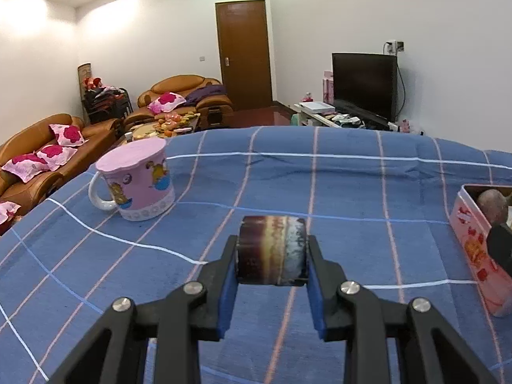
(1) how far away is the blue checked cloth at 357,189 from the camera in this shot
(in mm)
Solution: Close to 286 mm.
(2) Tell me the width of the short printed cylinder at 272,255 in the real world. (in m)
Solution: Something like 0.029 m.
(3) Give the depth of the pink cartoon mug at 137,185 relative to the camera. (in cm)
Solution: Around 25.6 cm.
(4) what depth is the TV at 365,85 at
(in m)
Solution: 1.556 m, roughly.
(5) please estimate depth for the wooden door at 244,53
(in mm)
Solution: Approximately 3801 mm.
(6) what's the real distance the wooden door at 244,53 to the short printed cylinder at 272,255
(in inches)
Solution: About 172.7 in, straight-line.
